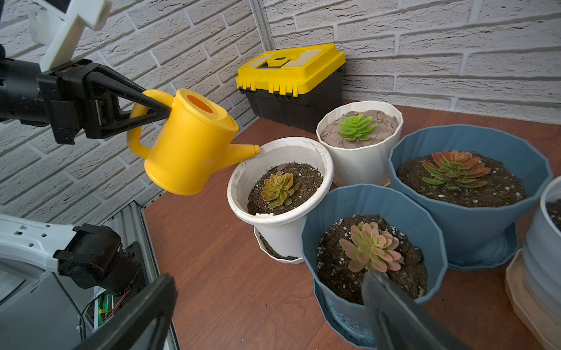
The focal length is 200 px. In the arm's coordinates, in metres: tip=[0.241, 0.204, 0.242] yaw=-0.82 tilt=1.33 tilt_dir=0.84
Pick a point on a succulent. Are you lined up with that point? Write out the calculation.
Succulent: at (278, 188)
Going straight down, the gripper lands: below the picture
Offset right in the picture ≈ -0.037 m
Offset up in the picture ≈ 0.183 m
Picture right, in the arm's axes = (cos(yaw), sin(yaw)) = (cos(-0.82), sin(-0.82)) = (0.682, -0.731)
Picture up, in the arm's axes = (-sin(yaw), cos(yaw)) = (0.731, 0.682)
Move = offset right × picture right + offset up × picture up = -0.037 × (0.682, -0.731) + 0.183 × (0.731, 0.682) = (0.109, 0.152) m
Goal = tip + move = (0.241, 0.204) + (0.109, 0.152) = (0.350, 0.356) m
Length of the move = √(0.109² + 0.152²) = 0.187 m
Lined up (within 0.02 m)? 0.187 ≥ 0.02, so no
